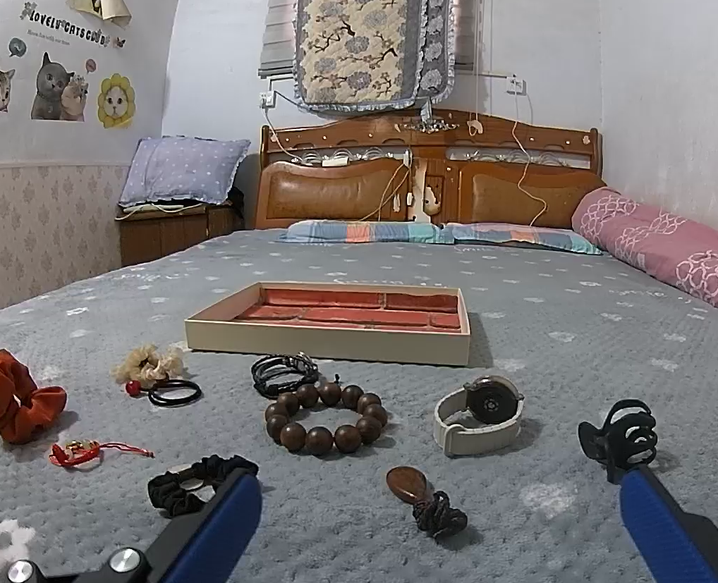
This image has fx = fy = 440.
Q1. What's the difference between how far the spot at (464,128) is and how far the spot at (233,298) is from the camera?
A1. 146.9 cm.

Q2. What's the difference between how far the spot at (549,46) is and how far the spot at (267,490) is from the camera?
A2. 169.4 cm.

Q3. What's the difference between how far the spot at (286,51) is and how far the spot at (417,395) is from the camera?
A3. 176.9 cm.

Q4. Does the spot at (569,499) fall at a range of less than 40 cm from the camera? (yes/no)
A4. Yes.

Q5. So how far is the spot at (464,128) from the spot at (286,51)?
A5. 107.6 cm.

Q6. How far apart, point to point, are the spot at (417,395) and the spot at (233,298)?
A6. 34.7 cm.

